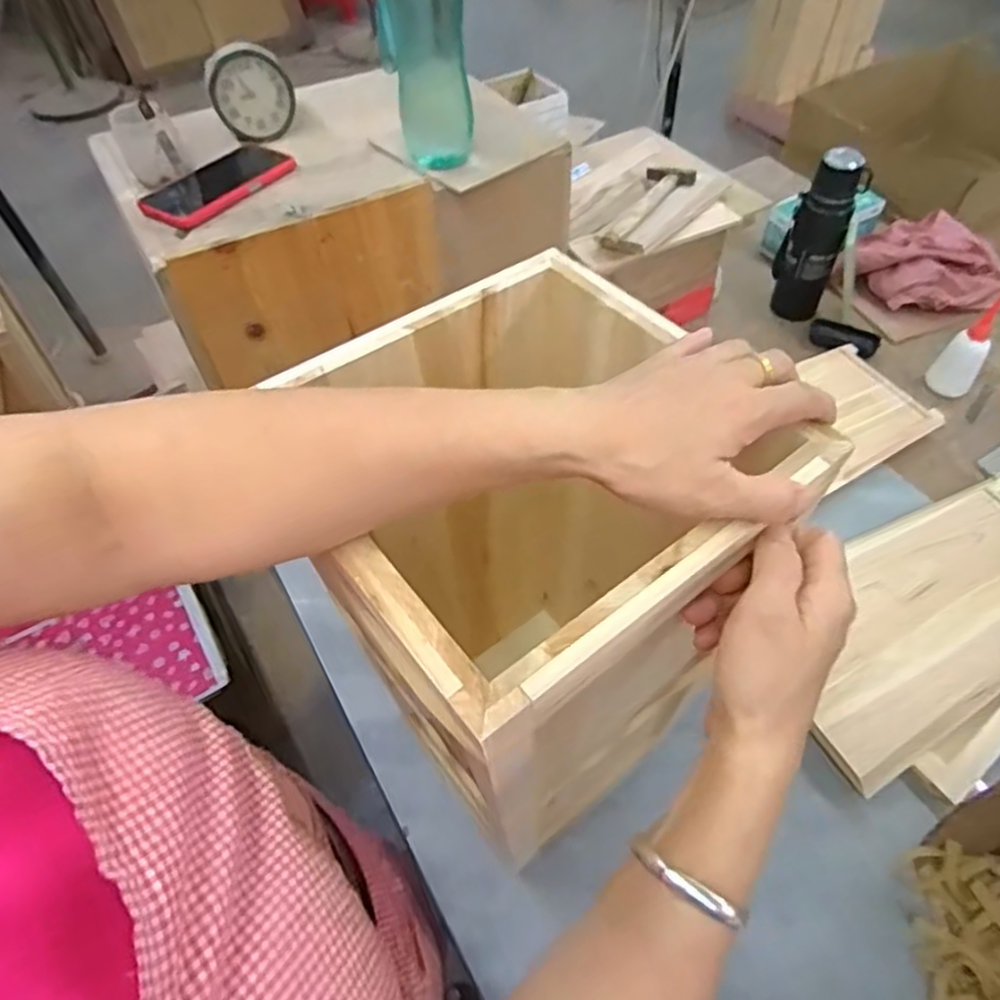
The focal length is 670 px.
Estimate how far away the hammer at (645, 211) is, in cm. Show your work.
Edge pixels: (611, 250), (692, 169)
True size across the view ≈ 16.3 cm
Size in the image = sqrt((692 - 611)^2 + (250 - 169)^2) = 115 px
Distance from the camera = focal length * true size / size in the image = 670 * 16.3 / 115 = 95.0 cm
